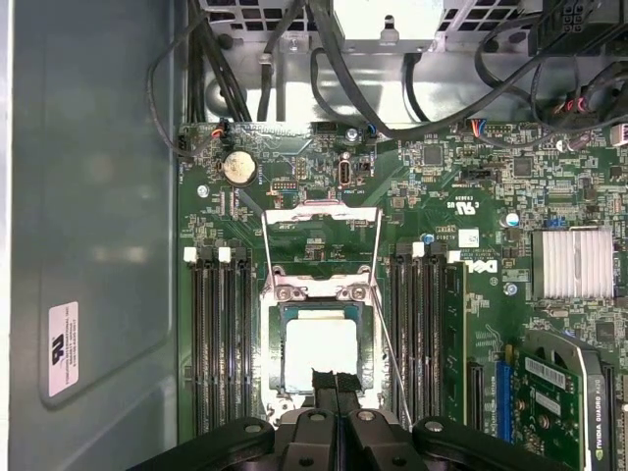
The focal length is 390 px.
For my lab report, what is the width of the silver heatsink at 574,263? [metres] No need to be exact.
~0.05 metres
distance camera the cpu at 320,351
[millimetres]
~238 millimetres
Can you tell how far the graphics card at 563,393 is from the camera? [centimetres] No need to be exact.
~19 centimetres
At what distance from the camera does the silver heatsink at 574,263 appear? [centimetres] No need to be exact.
~24 centimetres
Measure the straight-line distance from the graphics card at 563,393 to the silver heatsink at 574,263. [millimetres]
~91 millimetres
